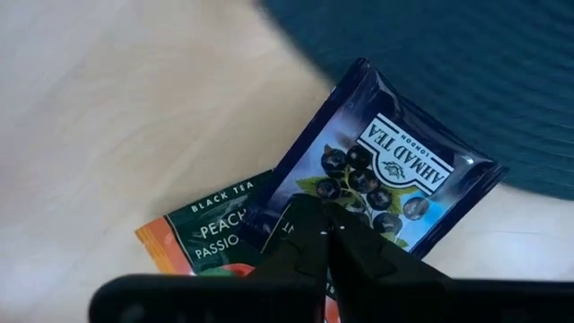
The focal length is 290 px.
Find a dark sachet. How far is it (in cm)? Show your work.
Pixel: (375, 158)
Opposite edges: (295, 142), (431, 247)
Apparent size = √((431 - 295)² + (247 - 142)²) = 172 px
Physical size ≈ 6.0 cm
Depth = focal length · physical size / apparent size = 290 · 6.0 / 172 = 10.1 cm
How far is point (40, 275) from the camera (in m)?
0.101
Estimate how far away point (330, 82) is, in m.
0.094
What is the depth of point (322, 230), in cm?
8.2
